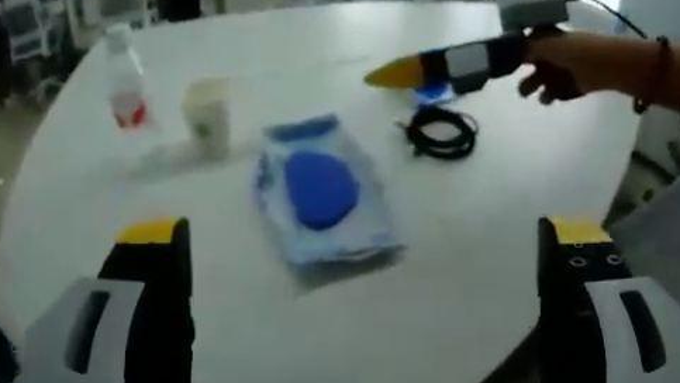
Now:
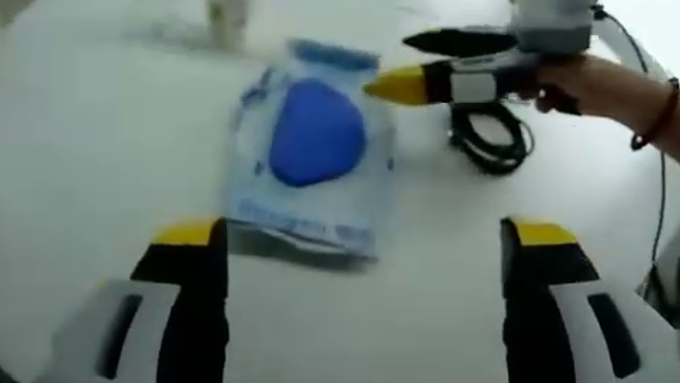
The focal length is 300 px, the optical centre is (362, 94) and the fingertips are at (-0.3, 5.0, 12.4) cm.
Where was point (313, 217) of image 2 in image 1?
[351, 239]
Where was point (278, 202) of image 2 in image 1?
[323, 240]
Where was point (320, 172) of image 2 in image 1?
[338, 210]
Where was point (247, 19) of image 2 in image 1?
[230, 124]
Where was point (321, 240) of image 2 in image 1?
[365, 249]
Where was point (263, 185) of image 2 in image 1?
[307, 235]
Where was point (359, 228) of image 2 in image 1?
[384, 232]
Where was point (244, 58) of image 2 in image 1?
[237, 157]
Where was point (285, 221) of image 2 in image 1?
[335, 249]
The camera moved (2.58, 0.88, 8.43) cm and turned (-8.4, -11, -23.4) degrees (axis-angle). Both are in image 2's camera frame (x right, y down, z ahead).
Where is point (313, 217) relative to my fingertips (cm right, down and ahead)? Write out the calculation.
In image 1: (351, 239)
Lens distortion: too large to triangulate
Depth: about 18.4 cm
Right of the camera: about -3.2 cm
Down from the camera: about 8.1 cm
From the fingertips = (right, down, depth) - fingertips = (-3.2, 8.1, 18.4) - (-0.3, 5.0, 12.4) = (-2.9, 3.1, 6.0) cm
Between the fingers? no
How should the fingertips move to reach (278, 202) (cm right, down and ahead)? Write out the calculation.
In image 1: (323, 240)
Lens distortion: too large to triangulate
Depth: about 18.5 cm
Right of the camera: about -5.6 cm
Down from the camera: about 7.2 cm
From the fingertips = (right, down, depth) - fingertips = (-5.6, 7.2, 18.5) - (-0.3, 5.0, 12.4) = (-5.3, 2.2, 6.1) cm
Between the fingers? no
